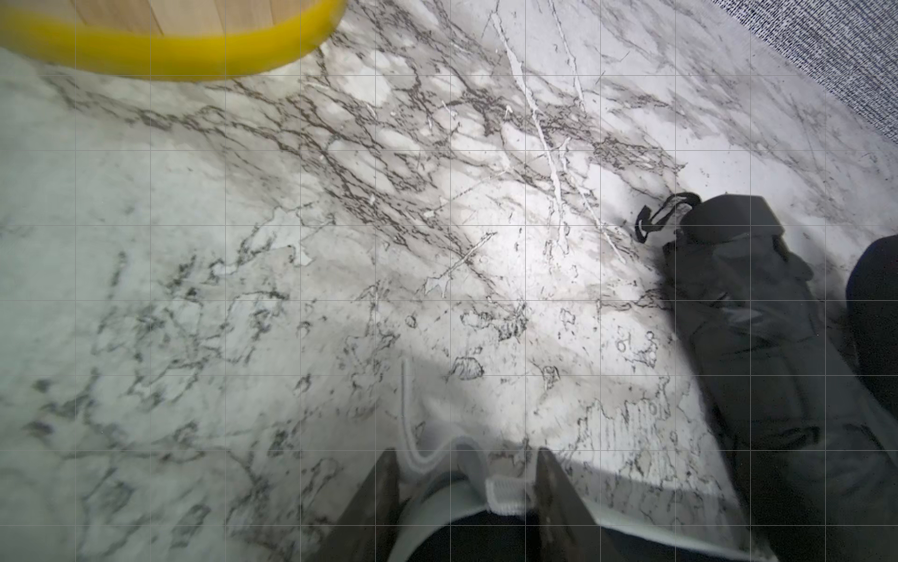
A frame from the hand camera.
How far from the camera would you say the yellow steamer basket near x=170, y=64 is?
About 10.6 cm
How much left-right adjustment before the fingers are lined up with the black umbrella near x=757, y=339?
Right by 12.7 cm
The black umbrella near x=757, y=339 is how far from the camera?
About 13.4 cm
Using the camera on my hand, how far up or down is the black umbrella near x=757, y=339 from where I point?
Up by 0.9 cm
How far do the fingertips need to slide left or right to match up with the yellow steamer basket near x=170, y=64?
Left by 9.8 cm
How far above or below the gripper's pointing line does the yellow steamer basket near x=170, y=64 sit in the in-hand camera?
Up by 10.3 cm
